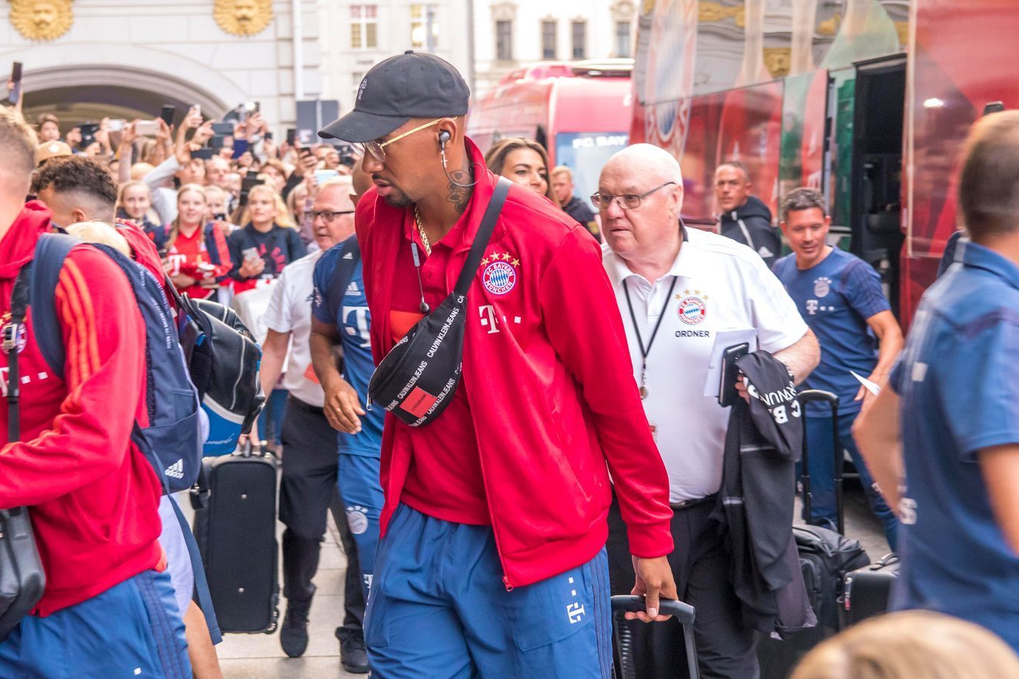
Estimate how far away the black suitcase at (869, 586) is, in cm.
487.5
